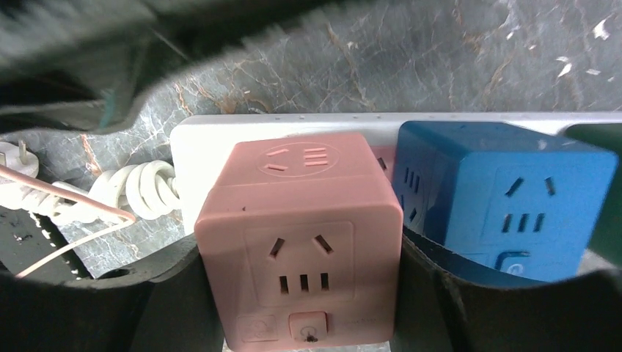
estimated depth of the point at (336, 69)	17.8 cm.
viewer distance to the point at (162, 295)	6.7 cm.
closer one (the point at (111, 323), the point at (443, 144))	The point at (111, 323).
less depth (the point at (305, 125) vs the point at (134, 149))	The point at (305, 125).
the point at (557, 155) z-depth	10.7 cm.
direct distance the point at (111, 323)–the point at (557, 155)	13.4 cm.
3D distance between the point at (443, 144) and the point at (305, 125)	6.8 cm.
